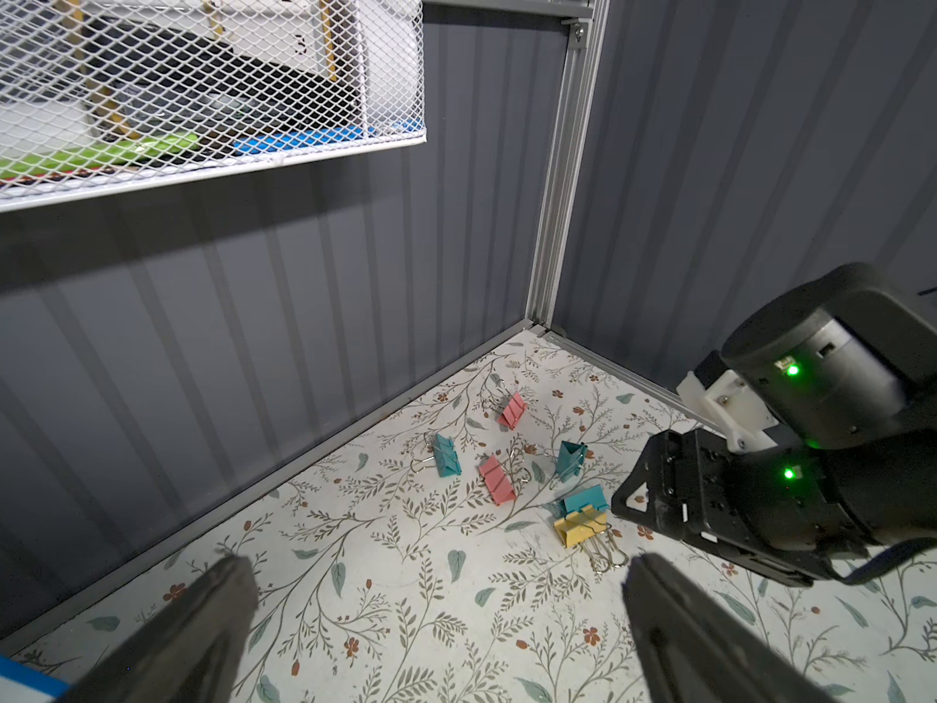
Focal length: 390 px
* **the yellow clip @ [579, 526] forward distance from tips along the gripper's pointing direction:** 0.224 m
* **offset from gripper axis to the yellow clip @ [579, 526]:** right: 0.150 m, then down: 0.248 m
